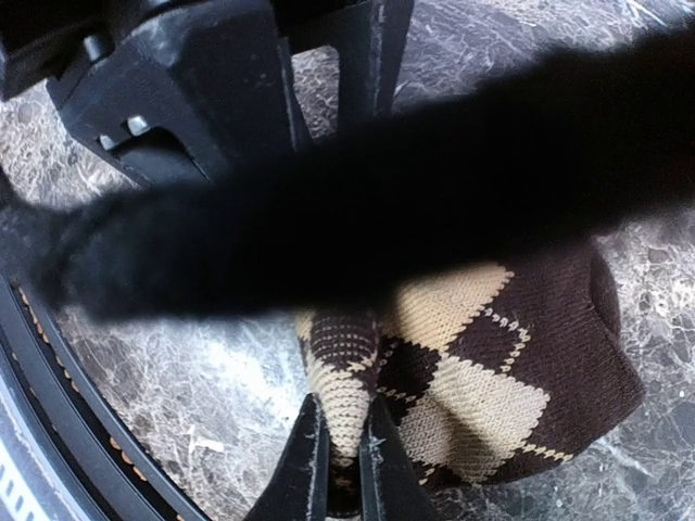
depth of point <355, 333>
Report lengths in cm. A rough figure will do. Don't use digits. eight centimetres
Distance of point <49, 199> from the lens (cm)? A rough figure will do. Don't use digits. sixteen centimetres
How far is point <95, 454> away from point <355, 333> (cm)? A rough figure will do. Don't use digits. fourteen centimetres
How far into the scene is point <571, 332>, counting from the camera (cm)? A rough figure will do. Don't use digits. nine centimetres
closer one? point <357, 22> / point <135, 375> point <357, 22>
Could you check if point <95, 454> is closer to the camera than 30 centimetres? Reply YES or NO. YES
Compute the depth of point <506, 40> in camera coordinates. Report lengths in cm. A rough figure will do. Don't use digits. fourteen centimetres
